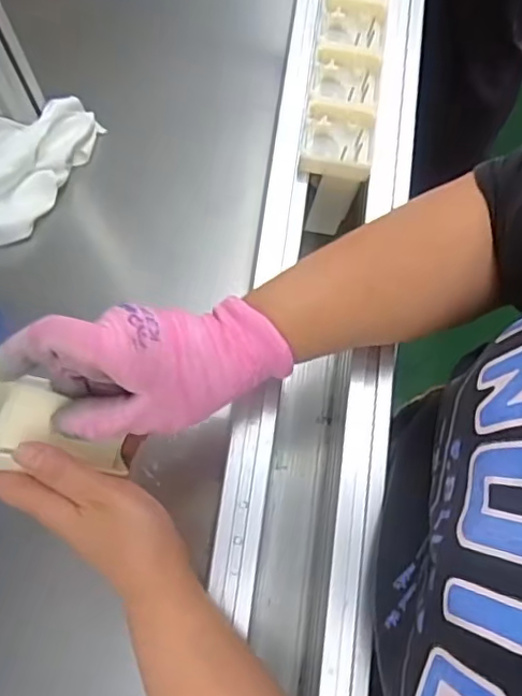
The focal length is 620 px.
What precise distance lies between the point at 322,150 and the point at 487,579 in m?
0.341

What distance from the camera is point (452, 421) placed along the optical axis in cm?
30.7

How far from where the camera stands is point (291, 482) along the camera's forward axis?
52.9 centimetres

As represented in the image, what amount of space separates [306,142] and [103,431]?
0.894ft

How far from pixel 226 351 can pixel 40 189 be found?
357 millimetres

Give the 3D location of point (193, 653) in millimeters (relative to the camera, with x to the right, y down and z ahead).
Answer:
(-34, 154, 305)

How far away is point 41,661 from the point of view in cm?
53.1

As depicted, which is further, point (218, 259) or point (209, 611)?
point (218, 259)

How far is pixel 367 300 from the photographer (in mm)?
365

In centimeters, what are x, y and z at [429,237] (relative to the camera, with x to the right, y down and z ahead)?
(9.7, -6.3, 36.6)

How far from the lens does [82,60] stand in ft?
2.717

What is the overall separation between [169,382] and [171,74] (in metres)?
0.660

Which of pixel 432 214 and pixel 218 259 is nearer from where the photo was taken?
pixel 432 214

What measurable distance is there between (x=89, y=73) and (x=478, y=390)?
74.6 centimetres

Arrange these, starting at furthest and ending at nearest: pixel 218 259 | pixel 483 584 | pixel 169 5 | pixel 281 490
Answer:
pixel 218 259 → pixel 169 5 → pixel 281 490 → pixel 483 584

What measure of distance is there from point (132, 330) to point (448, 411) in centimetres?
16.7

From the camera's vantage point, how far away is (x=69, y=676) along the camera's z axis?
53.5cm

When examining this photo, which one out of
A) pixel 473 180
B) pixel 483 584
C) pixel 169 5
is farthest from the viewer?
pixel 169 5

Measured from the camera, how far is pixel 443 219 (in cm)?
37.1

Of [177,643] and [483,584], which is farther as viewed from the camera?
[177,643]

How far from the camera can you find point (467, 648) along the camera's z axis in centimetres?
23.4

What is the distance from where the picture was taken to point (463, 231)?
36.0cm

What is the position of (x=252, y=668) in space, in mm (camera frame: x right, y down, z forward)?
(-4, 168, 318)
